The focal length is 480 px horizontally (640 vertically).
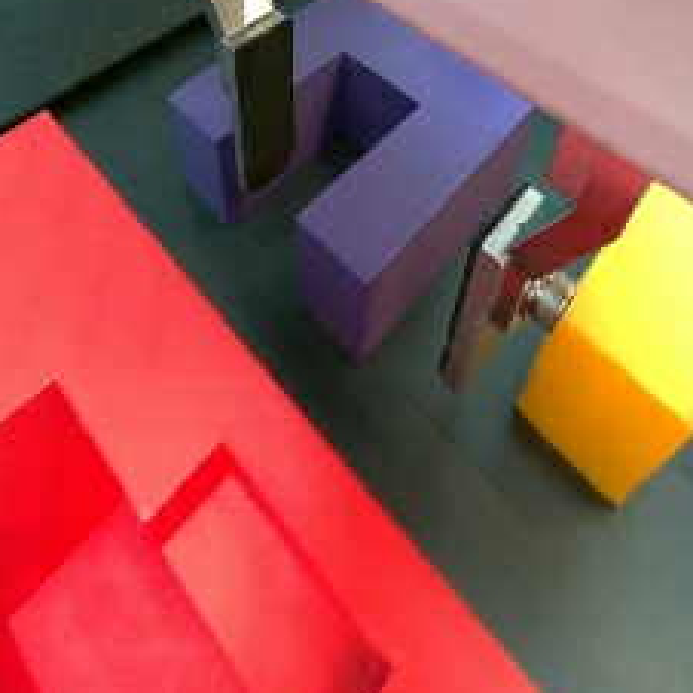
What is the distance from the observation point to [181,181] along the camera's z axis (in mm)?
197

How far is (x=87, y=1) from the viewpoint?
21.2 cm

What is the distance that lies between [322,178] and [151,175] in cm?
7.2

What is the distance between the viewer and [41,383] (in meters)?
0.089

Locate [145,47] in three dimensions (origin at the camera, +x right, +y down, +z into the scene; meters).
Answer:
(-0.100, -0.112, 0.232)

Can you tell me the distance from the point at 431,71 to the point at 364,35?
0.105ft

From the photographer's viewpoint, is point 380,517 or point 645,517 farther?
point 645,517

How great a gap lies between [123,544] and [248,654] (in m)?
0.060

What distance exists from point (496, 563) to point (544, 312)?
5.4 cm

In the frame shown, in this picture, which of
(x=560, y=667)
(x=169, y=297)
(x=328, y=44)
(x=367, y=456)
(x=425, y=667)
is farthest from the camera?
(x=328, y=44)

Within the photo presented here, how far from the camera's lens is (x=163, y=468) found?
0.083m

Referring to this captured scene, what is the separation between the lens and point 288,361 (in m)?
0.160

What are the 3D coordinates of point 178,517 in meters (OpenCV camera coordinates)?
(-0.031, 0.024, 0.086)

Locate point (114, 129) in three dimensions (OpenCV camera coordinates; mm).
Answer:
(-105, -73, 210)

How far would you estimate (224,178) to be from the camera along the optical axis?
0.568 feet

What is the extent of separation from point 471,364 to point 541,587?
0.052 metres

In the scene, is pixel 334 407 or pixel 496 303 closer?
pixel 496 303

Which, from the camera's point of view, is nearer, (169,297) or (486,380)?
(169,297)

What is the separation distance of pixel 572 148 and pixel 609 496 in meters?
0.087

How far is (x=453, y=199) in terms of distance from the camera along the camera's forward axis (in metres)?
0.160

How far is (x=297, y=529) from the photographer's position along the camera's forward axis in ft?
0.263

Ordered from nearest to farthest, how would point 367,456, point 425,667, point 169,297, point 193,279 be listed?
point 425,667 → point 169,297 → point 367,456 → point 193,279

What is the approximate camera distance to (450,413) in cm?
15.4
